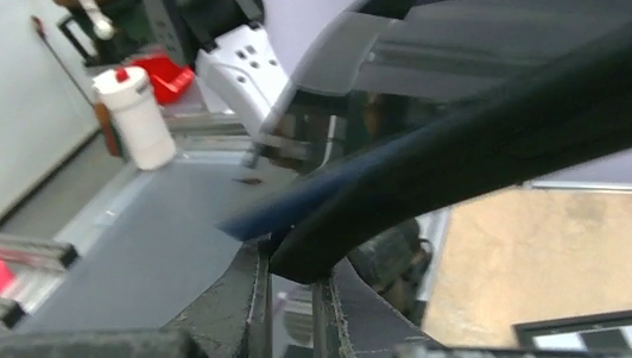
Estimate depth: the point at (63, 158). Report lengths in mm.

2782 mm

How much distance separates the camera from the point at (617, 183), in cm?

62.8 cm

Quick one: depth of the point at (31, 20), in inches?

101.0 in

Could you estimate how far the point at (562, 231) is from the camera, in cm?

57.6 cm

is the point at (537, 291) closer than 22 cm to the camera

No

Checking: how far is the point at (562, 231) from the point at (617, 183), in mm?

116 mm

